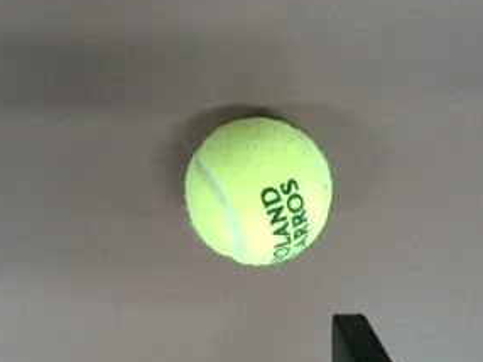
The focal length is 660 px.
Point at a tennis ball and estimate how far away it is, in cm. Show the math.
Pixel: (259, 180)
Opposite edges: (259, 117), (259, 264)
Size in the image = 264 - 117 = 147 px
Real size ~ 6.5 cm
Distance from the camera = focal length * real size / size in the image = 660 * 6.5 / 147 = 29.2 cm
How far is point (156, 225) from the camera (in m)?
0.358
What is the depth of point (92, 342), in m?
0.405
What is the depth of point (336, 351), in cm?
14.3
